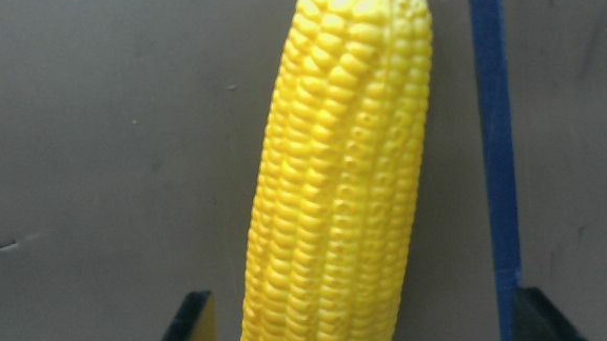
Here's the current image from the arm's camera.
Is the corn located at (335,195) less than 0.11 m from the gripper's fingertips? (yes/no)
Yes.
